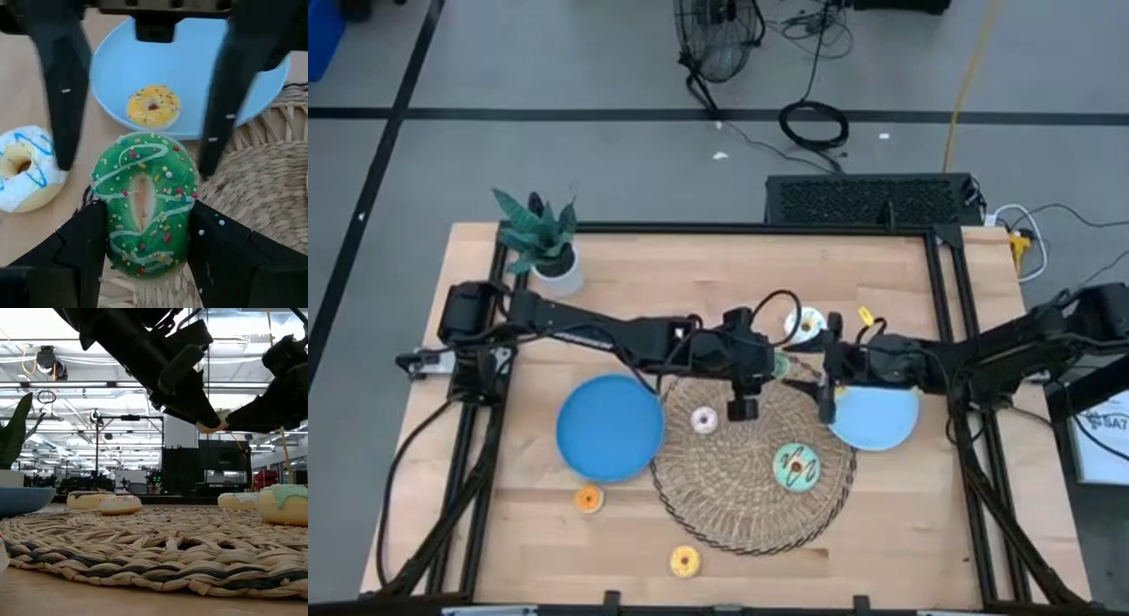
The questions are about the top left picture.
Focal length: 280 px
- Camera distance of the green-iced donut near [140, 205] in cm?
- About 9.3 cm.
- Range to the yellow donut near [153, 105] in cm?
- About 24.4 cm.
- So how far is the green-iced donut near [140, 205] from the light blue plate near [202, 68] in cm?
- About 21.9 cm apart.
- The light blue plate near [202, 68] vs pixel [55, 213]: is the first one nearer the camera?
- No.
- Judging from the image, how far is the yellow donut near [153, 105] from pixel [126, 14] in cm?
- My estimate is 11.7 cm.
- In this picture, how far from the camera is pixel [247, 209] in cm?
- 21.7 cm from the camera.
